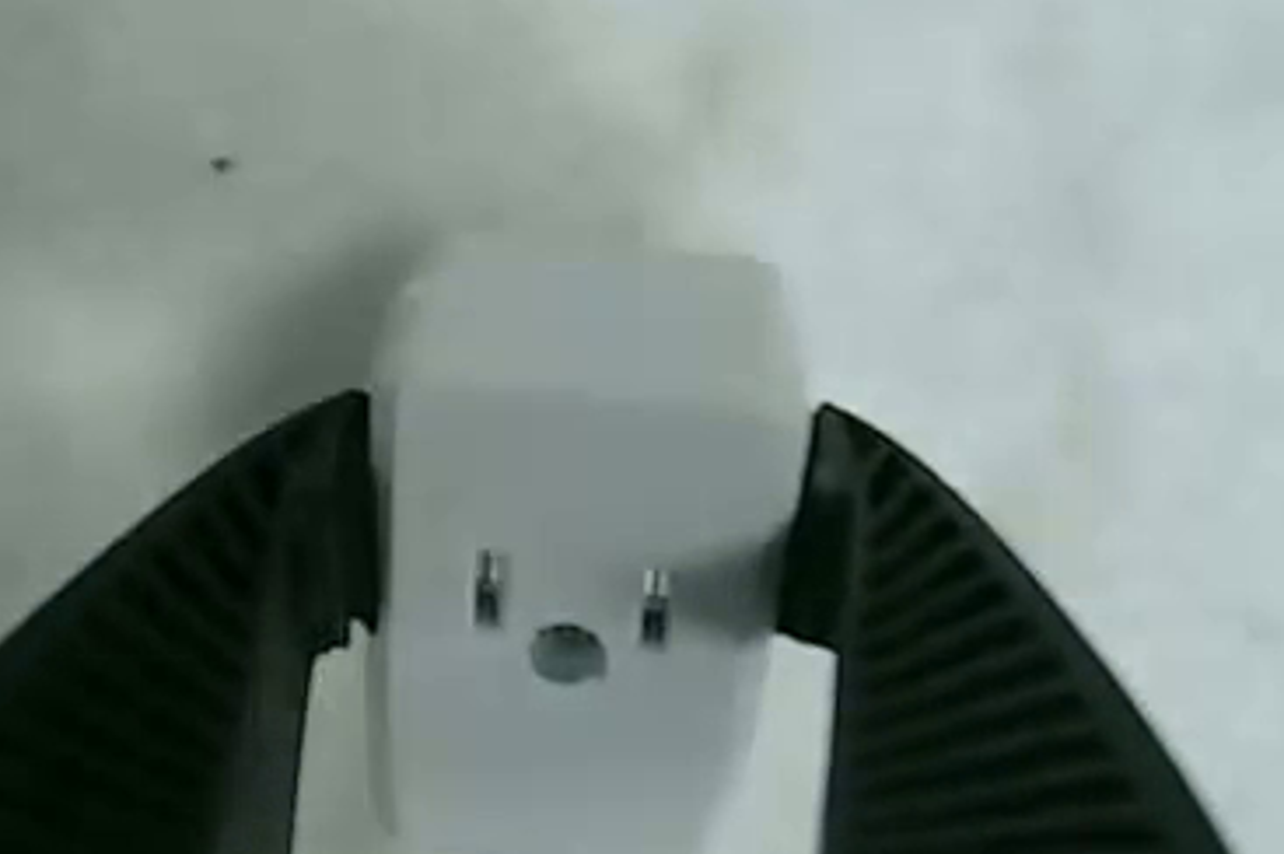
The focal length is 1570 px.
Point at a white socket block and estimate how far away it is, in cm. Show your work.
Position in the image: (575, 614)
Endpoints: (385, 568), (772, 592)
Apparent size = sqrt((772 - 385)**2 + (592 - 568)**2) = 388 px
Actual size ~ 3.1 cm
Depth = focal length * actual size / apparent size = 1570 * 3.1 / 388 = 12.5 cm
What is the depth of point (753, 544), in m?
0.124
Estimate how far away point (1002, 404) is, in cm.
15.5
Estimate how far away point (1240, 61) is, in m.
0.141
